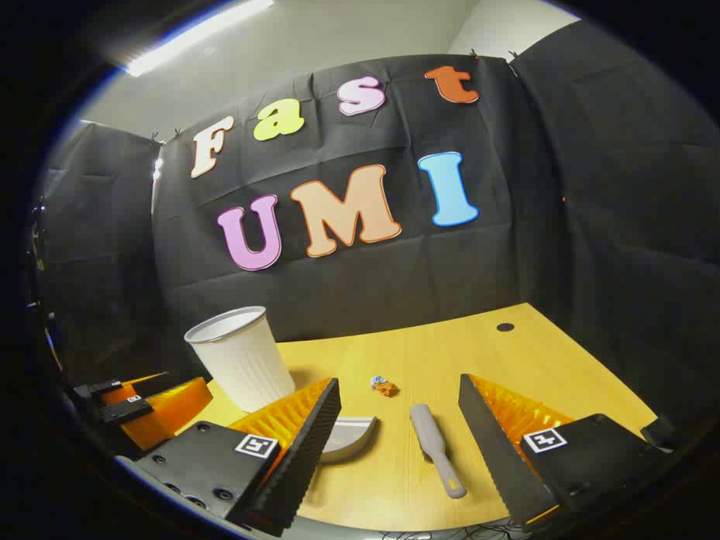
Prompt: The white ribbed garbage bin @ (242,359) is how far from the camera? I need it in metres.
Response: 0.428 m

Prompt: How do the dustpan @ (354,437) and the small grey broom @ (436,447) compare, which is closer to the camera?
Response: The small grey broom

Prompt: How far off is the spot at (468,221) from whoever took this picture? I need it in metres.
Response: 0.782 m

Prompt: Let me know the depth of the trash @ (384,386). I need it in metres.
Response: 0.467 m

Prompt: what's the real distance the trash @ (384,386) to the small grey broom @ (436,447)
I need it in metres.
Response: 0.236 m

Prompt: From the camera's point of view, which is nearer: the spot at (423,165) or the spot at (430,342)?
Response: The spot at (430,342)

